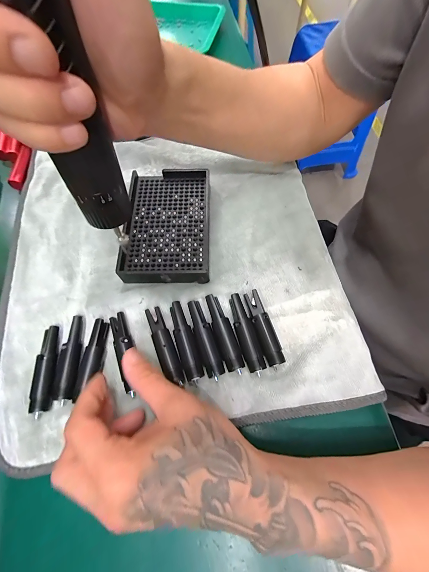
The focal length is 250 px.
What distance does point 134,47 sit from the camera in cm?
11.5

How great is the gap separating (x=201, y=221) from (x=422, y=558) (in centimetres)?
28.9

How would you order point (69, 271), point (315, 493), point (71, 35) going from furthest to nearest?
point (69, 271) > point (315, 493) > point (71, 35)

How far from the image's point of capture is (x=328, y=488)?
0.146 m

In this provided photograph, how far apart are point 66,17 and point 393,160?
257mm

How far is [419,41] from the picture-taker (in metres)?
0.175

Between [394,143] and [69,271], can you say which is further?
[69,271]

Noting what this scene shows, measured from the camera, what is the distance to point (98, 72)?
12.3 centimetres

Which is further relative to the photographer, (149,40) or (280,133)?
(280,133)

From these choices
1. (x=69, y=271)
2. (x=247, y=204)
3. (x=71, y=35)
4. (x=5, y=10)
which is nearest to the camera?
(x=5, y=10)

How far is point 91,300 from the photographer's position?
0.813 feet

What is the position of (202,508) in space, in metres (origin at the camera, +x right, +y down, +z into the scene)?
(-0.006, 0.123, 0.139)

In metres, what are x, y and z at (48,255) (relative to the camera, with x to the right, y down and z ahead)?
(-0.182, -0.033, 0.276)

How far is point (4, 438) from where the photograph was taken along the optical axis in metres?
0.206

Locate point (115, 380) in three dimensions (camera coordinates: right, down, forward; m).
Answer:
(-0.087, 0.084, 0.222)

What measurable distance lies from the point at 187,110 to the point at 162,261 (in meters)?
0.134

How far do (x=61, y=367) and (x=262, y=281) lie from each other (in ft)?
0.656

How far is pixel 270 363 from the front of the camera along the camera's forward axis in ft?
0.713

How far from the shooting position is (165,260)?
0.259 m

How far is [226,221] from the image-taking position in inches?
11.37

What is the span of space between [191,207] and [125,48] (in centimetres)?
17.4

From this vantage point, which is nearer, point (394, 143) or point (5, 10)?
point (5, 10)

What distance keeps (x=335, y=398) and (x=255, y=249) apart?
0.160 metres
